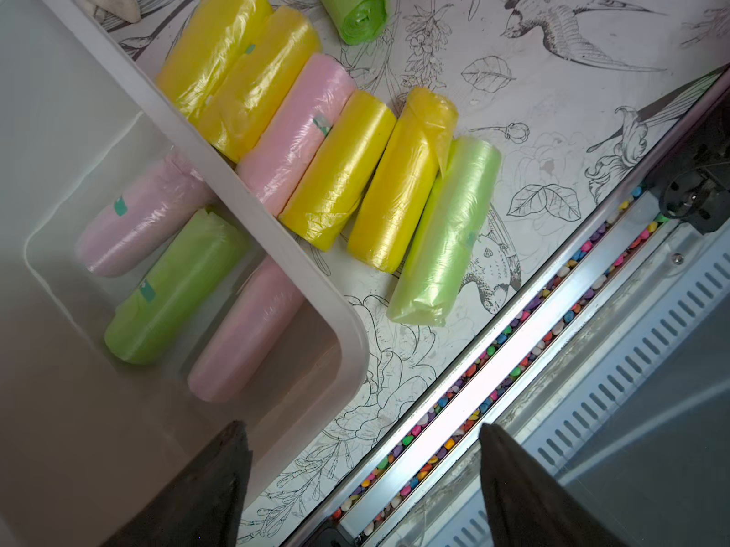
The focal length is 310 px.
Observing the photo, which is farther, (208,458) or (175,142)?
(175,142)

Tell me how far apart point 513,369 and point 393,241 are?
0.164m

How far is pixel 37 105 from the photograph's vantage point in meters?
0.206

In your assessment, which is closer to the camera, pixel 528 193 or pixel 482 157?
pixel 482 157

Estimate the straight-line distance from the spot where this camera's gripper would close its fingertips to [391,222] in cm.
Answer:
18.2

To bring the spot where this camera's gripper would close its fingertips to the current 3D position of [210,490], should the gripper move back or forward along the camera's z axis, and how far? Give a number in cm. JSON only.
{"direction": "back", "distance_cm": 2.4}

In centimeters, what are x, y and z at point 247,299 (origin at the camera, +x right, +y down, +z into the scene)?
(-9.8, 2.0, 25.9)

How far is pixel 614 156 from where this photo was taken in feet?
0.929

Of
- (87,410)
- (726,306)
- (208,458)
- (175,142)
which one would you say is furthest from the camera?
(726,306)

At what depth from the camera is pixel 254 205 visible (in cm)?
15.5

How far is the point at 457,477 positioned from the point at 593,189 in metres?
0.283

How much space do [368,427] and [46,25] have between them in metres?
0.358

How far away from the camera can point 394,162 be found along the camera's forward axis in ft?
0.834

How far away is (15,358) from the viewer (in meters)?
0.223

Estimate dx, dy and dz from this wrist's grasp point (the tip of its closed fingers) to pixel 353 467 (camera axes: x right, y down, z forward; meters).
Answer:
(-0.012, 0.125, 0.202)

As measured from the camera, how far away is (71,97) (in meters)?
0.218

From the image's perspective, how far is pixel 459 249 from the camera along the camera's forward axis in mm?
250

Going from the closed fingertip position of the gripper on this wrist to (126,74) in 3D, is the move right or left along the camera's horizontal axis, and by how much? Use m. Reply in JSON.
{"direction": "left", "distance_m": 0.125}

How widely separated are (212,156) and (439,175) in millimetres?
177

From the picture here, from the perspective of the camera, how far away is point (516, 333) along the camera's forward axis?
0.290m

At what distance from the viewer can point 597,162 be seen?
284 millimetres

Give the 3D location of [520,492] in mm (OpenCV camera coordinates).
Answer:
(39, 51, 77)

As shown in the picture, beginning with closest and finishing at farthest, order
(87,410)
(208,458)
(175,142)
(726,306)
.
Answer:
(208,458)
(175,142)
(87,410)
(726,306)

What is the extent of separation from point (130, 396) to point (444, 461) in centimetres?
28.5

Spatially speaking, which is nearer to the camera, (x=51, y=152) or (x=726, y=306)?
(x=51, y=152)

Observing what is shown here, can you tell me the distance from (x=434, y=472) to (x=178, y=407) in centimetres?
24.6

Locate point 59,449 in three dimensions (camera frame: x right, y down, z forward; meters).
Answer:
(-0.202, 0.109, 0.205)
